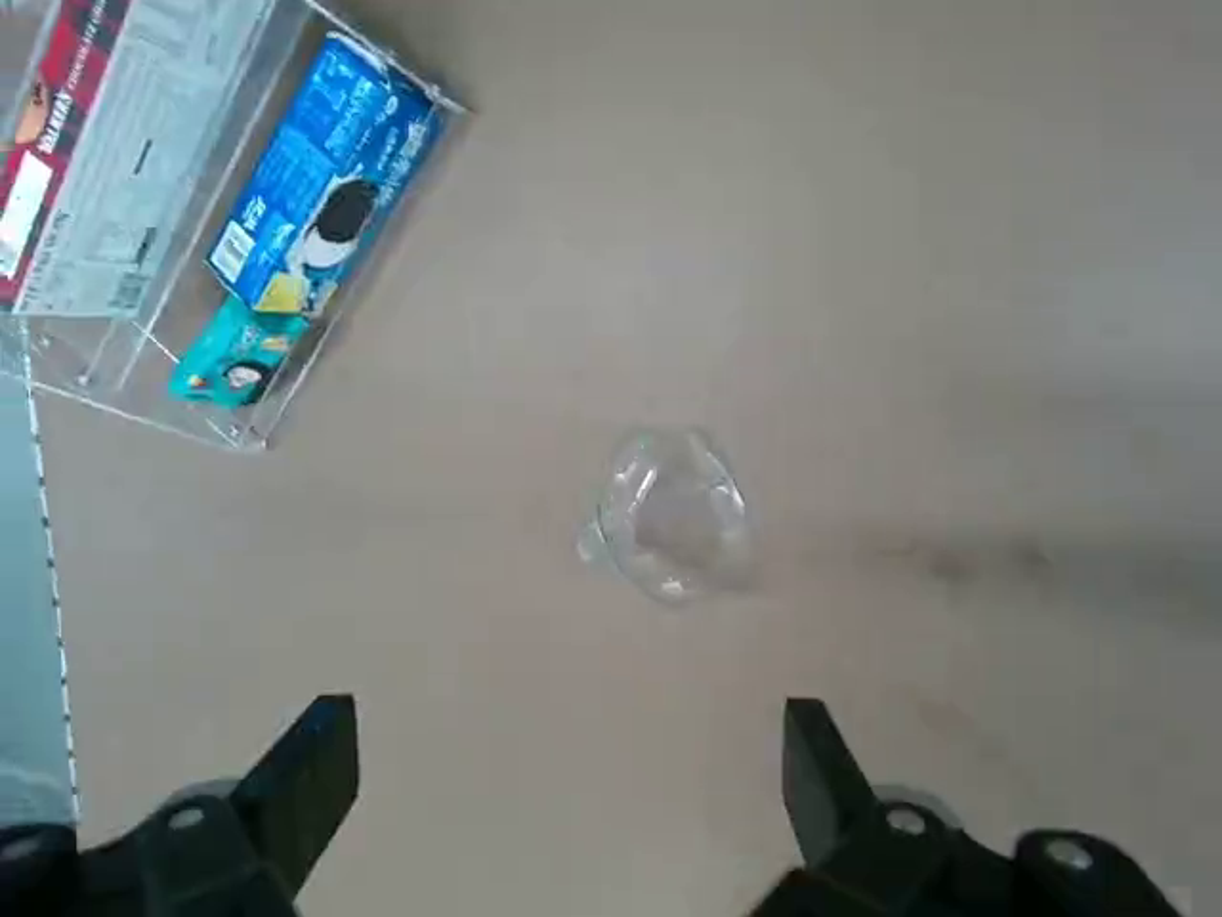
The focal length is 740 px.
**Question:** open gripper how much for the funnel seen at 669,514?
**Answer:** 0.107 m

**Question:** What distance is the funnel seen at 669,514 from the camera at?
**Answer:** 0.505 m

